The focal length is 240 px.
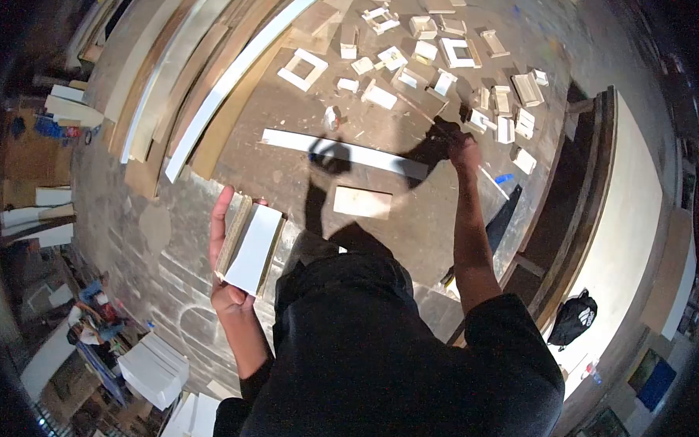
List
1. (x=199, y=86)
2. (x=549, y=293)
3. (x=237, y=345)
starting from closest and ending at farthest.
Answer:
(x=237, y=345) → (x=199, y=86) → (x=549, y=293)

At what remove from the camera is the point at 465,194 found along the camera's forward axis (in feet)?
1.651

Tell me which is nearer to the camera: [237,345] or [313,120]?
[237,345]

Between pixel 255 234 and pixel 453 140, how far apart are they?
59.0cm

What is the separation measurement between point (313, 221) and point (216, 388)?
6.980ft

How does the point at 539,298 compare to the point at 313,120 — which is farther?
the point at 539,298

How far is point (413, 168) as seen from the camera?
62.7 cm

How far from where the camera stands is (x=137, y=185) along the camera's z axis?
1.999 ft

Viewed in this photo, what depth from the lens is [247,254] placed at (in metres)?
0.226

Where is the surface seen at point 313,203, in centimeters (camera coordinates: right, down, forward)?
(-10.0, -4.0, 66.0)

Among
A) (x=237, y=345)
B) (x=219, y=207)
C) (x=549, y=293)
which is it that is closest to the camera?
(x=219, y=207)

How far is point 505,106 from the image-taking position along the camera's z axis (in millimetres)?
561

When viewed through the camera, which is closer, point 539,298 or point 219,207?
point 219,207

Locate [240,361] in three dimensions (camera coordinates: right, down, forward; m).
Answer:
(-0.171, 0.226, 0.303)

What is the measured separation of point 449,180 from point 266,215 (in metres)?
0.543

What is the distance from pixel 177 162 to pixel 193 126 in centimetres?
12.5

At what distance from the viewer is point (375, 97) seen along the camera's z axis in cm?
59.3

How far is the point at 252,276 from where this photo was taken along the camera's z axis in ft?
0.715

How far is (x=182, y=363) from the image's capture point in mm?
1164

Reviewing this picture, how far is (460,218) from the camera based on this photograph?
486mm

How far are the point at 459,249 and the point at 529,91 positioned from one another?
60.4 centimetres

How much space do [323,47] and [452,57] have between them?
389 mm

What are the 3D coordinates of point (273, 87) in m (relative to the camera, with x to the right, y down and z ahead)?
(-0.220, -0.381, 0.600)
